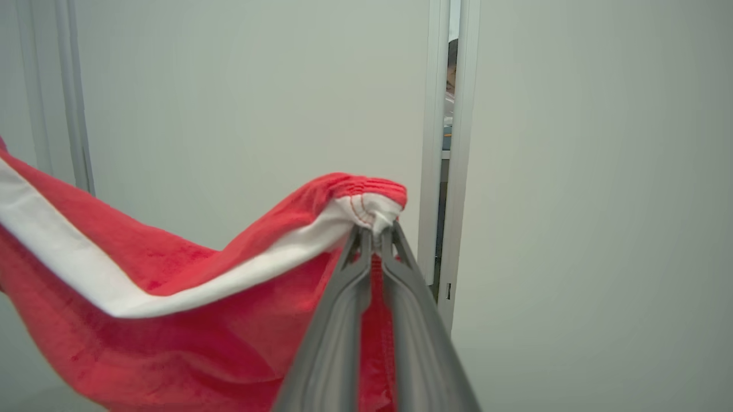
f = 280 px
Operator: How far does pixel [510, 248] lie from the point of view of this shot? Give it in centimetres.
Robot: 51.7 centimetres from the camera.
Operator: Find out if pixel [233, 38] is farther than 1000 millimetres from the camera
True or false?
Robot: False.
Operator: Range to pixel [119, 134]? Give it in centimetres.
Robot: It's roughly 76.2 centimetres from the lens.
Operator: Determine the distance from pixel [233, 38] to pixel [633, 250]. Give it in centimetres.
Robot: Close to 88.8 centimetres.
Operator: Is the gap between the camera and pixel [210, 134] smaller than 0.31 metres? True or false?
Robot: False.
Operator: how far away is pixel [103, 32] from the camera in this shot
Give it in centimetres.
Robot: The depth is 63.5 centimetres.
